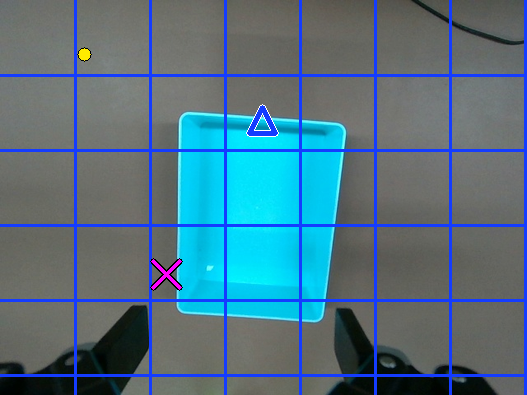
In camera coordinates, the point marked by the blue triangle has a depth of 47.7 centimetres.
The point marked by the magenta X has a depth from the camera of 61.4 centimetres.
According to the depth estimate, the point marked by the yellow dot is 53.3 centimetres from the camera.
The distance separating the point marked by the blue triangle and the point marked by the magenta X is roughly 35.1 centimetres.
